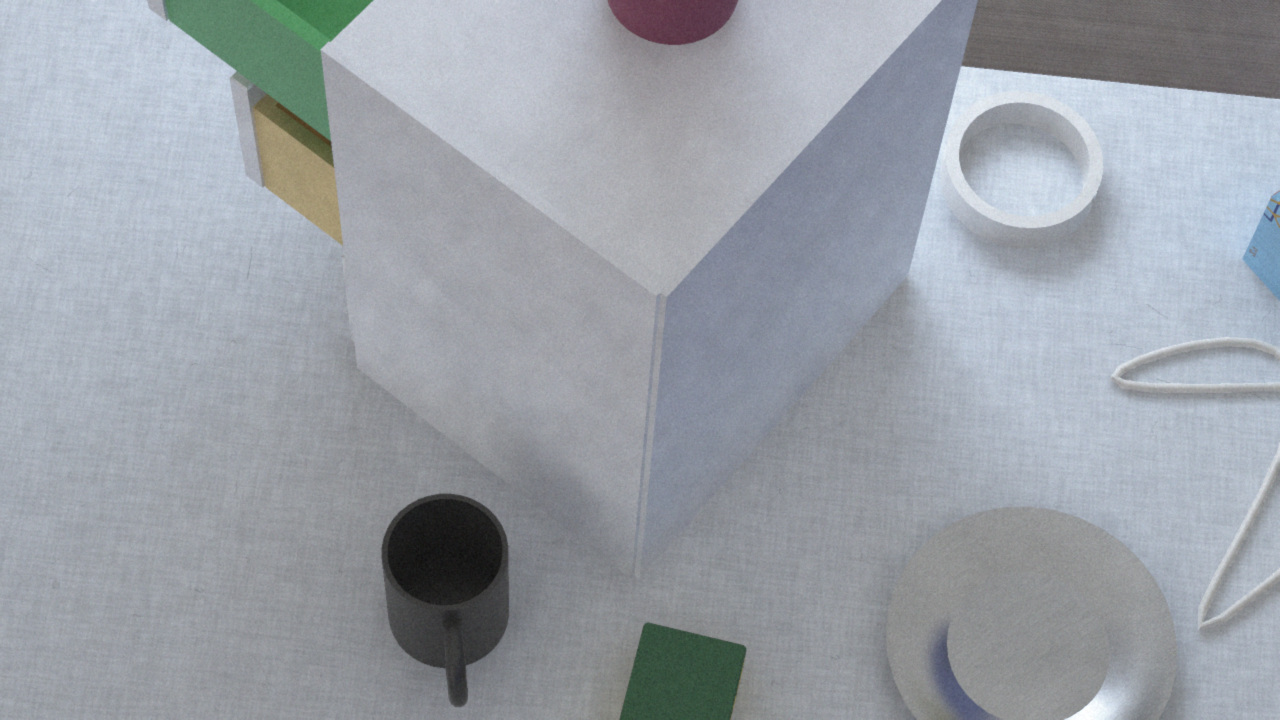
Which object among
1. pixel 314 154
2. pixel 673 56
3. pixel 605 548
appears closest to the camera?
pixel 673 56

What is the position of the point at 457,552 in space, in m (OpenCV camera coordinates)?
(-0.098, 0.104, 1.564)

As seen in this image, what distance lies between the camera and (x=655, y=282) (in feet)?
4.207

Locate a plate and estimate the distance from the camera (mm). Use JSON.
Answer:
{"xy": [1029, 623], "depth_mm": 1567}

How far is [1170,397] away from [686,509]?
28.9 cm

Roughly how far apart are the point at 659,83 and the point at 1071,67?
1051 millimetres

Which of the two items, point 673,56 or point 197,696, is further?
point 197,696

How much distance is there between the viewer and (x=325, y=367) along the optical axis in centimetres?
162.4

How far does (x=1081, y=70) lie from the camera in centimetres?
232.1

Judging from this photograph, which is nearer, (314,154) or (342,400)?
(314,154)

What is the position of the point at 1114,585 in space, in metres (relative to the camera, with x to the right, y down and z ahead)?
(0.257, 0.122, 1.571)

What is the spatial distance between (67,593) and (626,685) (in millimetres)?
304

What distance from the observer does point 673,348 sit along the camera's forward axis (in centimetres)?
134.2

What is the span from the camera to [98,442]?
1.599 m

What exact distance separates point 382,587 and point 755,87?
393 mm

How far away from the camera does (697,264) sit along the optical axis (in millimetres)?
1288

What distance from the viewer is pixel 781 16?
1.347 meters

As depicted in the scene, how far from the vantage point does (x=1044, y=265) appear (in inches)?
65.75
